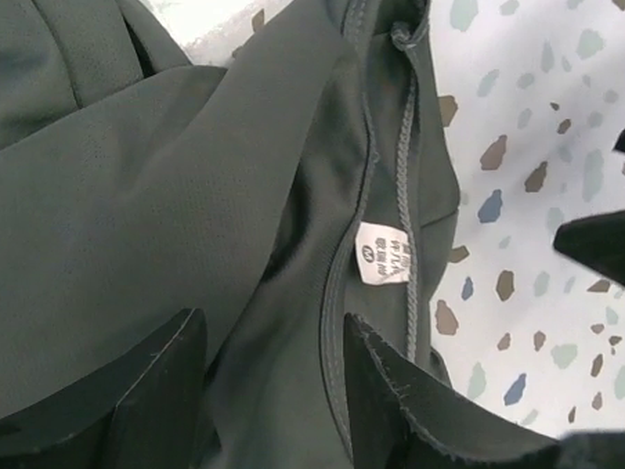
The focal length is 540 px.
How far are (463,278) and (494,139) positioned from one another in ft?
0.23

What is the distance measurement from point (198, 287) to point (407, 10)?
140 millimetres

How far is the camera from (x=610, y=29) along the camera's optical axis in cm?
28.6

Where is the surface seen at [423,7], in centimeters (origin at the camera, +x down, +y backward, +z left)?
(-9.1, -21.5, -4.4)

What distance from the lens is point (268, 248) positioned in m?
0.17

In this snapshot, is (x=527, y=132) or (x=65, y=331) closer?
(x=65, y=331)

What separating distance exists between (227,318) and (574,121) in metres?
0.22

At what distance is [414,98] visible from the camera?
22.4cm

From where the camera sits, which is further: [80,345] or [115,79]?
[115,79]

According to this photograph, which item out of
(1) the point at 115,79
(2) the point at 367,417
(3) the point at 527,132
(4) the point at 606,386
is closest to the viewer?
(2) the point at 367,417

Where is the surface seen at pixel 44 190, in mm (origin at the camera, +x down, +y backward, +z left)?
(-13, -159, 80)

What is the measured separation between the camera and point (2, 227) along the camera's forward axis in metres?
0.16

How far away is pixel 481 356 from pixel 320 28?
185 millimetres

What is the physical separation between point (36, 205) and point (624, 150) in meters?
0.25

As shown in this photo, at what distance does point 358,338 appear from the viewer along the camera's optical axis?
120 mm

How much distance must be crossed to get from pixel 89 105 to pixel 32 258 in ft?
0.17

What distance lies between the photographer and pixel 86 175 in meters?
0.16

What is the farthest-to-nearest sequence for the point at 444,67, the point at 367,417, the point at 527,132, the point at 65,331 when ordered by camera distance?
the point at 527,132 → the point at 444,67 → the point at 65,331 → the point at 367,417

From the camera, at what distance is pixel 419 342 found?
0.728 feet

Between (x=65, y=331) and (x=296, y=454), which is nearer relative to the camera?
(x=65, y=331)

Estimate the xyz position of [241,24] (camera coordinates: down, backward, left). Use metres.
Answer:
(-0.082, -0.210, 0.028)

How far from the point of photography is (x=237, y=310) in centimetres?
16.7

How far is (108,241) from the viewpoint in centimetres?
15.7
